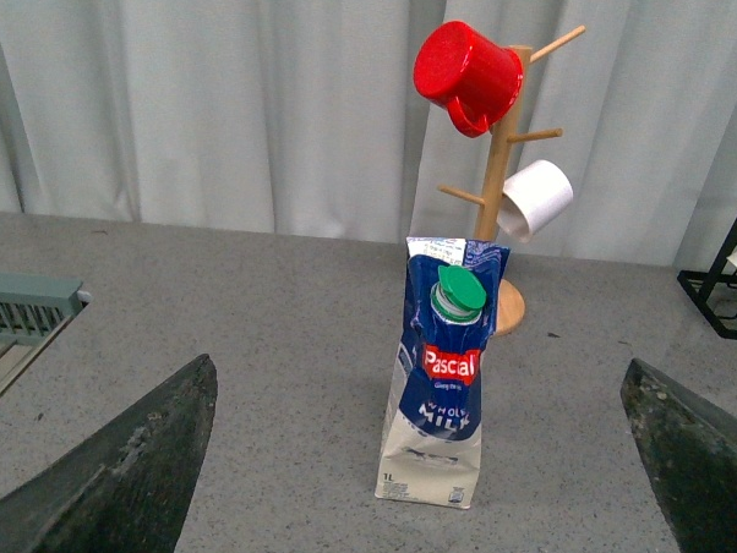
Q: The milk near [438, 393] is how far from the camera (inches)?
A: around 11.0 in
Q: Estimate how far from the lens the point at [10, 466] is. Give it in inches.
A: around 15.1 in
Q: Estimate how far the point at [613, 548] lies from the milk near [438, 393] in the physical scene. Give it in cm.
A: around 20.7 cm
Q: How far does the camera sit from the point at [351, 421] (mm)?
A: around 438 mm
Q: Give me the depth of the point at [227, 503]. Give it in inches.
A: around 14.4 in
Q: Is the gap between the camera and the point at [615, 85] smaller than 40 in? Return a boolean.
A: true
